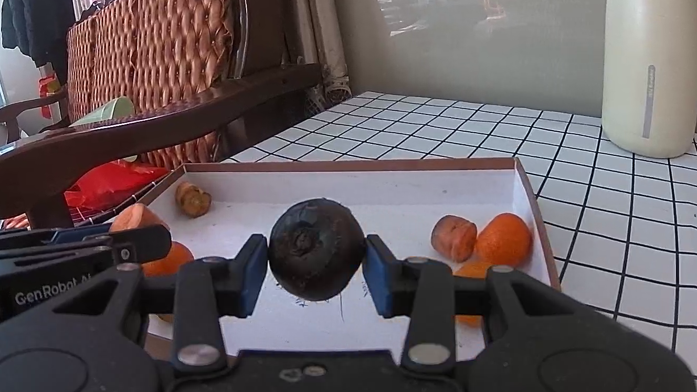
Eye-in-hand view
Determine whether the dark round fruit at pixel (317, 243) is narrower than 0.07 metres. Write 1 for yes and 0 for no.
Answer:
1
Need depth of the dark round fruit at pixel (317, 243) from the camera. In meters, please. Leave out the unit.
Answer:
0.132
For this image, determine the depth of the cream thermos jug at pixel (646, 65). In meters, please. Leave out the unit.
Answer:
0.286
